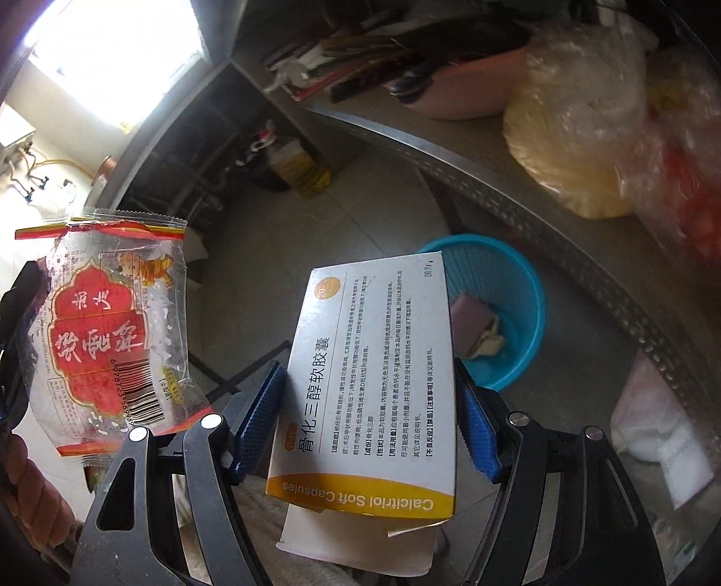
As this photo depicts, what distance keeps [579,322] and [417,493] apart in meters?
0.56

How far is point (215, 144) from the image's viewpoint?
110.0 cm

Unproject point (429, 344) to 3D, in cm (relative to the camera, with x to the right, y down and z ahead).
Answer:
(2.2, 1.8, 10.0)

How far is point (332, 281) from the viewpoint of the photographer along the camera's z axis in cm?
13.2

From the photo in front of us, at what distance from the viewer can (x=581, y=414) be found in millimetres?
376

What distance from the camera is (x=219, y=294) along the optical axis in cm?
116.7

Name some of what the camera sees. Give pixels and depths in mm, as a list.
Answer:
- blue plastic waste basket [514, 280]: 403 mm

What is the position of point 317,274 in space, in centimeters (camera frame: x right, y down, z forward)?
(-2.6, -1.1, 13.9)

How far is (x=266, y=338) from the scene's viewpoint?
88.3cm

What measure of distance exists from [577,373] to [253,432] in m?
0.56

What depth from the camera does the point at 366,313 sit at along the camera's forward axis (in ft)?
0.38

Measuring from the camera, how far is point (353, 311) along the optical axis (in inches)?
4.64

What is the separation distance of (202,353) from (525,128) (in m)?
1.29

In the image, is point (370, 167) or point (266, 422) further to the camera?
point (370, 167)

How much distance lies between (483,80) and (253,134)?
4.353 ft

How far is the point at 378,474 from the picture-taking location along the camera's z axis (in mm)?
77

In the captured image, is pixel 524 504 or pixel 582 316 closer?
pixel 524 504

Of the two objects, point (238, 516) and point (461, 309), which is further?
point (461, 309)
